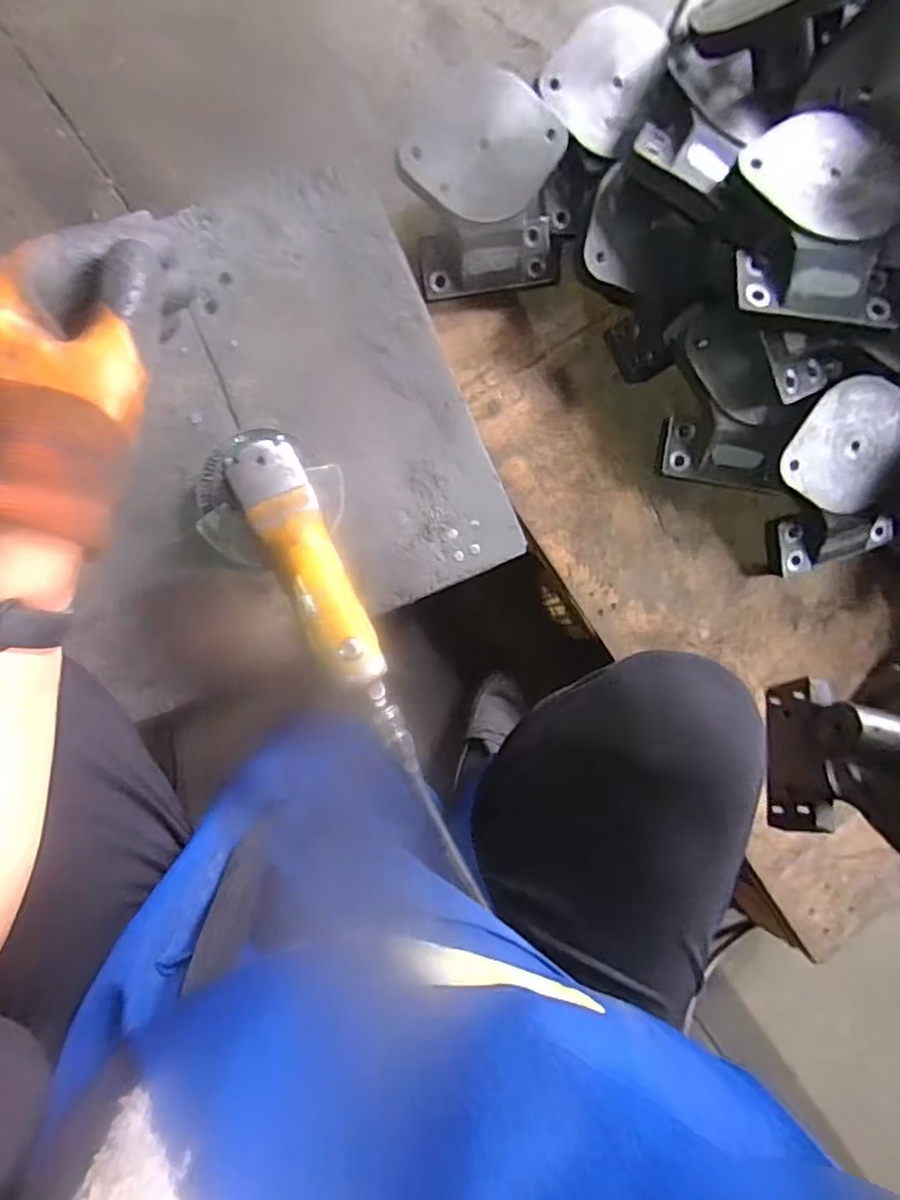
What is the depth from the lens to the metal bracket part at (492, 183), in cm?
62.5
